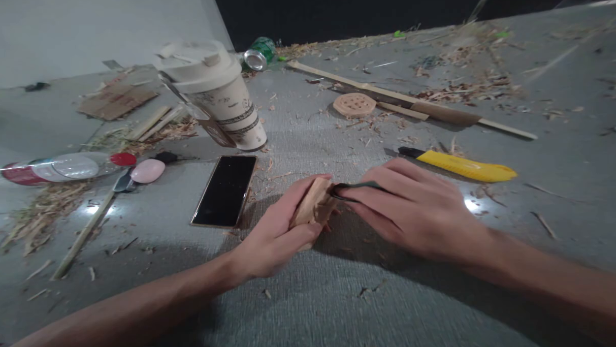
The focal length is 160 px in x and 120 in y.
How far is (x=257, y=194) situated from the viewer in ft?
0.854

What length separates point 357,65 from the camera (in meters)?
0.448

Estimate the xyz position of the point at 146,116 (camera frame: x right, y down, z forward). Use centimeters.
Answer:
(-42.2, -19.7, 38.8)

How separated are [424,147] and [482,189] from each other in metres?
0.113

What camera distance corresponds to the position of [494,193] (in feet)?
0.835

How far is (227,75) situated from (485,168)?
37.7cm

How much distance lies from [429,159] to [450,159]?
0.089ft

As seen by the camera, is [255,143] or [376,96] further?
[376,96]

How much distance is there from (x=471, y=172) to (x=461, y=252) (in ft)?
0.621

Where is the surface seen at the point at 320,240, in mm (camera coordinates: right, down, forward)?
(15, 123, 221)

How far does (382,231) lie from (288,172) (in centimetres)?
18.0

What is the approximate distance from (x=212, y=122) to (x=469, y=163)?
1.246 feet

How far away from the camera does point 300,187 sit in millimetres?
176

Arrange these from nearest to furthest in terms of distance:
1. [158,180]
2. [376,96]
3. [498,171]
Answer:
[498,171] → [158,180] → [376,96]

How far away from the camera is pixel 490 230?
16.3 cm

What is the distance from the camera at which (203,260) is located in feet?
0.693

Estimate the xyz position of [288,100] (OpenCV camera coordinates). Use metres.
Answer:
(-0.050, -0.236, 0.390)

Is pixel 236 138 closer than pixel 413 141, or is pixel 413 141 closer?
pixel 236 138

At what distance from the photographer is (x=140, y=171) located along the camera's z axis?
0.273m

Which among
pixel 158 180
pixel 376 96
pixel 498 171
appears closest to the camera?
pixel 498 171

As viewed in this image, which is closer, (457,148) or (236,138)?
(236,138)

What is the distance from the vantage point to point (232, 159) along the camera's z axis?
287mm

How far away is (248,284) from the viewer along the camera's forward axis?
19.7 centimetres
